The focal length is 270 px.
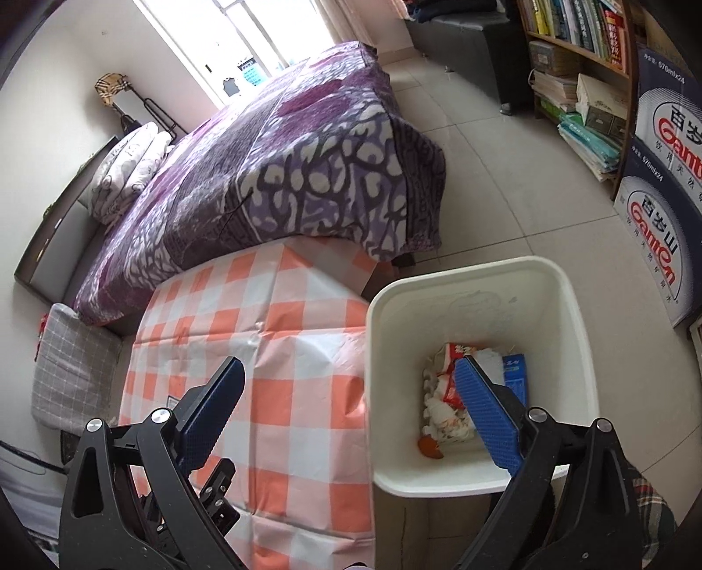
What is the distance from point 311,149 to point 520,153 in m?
0.675

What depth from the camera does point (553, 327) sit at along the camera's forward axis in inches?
9.62

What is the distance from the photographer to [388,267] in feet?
1.744

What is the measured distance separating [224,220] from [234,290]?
147 millimetres

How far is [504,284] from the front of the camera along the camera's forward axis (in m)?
0.271

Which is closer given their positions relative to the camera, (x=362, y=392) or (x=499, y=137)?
(x=362, y=392)

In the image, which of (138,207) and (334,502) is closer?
(334,502)

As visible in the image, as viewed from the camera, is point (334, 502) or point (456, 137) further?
point (456, 137)

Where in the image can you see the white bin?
(483, 482)

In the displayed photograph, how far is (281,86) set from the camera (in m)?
0.831

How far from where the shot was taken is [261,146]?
46.7 cm

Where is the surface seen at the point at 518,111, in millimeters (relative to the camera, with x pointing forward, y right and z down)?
(745, 661, -691)

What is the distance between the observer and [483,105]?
33.11 inches

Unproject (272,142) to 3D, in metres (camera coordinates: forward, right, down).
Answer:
(0.452, -0.151, -0.277)

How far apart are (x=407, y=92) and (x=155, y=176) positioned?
155.3 cm

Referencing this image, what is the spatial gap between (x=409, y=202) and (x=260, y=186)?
24.4cm

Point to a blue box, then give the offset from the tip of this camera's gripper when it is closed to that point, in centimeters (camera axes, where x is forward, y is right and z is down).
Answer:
[516,373], offset (23.2, 26.4, 10.4)

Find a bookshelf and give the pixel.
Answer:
[575,48]

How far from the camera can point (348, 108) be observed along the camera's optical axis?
396 millimetres

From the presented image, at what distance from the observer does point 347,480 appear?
0.200 meters
